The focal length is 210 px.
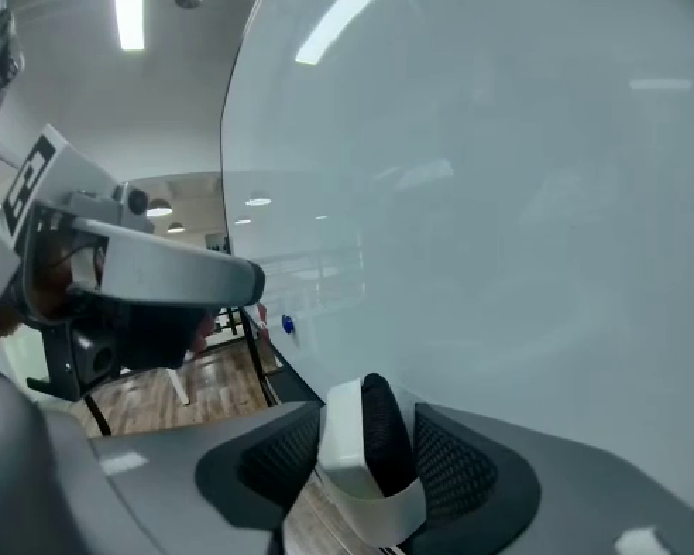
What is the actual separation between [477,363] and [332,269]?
0.418 feet

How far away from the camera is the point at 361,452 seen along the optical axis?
0.073 meters

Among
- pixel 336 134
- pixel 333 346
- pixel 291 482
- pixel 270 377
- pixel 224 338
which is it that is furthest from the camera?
pixel 224 338

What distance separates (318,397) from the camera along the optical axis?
0.263 meters

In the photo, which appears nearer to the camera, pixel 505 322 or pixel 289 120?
pixel 505 322

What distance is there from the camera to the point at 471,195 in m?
0.076

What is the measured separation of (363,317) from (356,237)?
0.183ft

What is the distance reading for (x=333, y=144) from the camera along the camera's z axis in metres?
0.152

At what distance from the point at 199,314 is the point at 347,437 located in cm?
10.7

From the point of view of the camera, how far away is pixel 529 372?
61mm

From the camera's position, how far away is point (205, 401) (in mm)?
1559

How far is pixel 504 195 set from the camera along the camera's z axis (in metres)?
0.065

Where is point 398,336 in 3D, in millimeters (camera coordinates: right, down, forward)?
(31, 36, 123)

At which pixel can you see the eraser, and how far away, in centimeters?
[343, 455], 7.4 centimeters

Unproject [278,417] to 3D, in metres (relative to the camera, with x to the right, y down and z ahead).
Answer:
(-0.028, 0.054, 0.072)

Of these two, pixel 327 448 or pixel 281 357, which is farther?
pixel 281 357

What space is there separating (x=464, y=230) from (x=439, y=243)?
0.046 feet

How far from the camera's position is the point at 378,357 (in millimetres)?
142
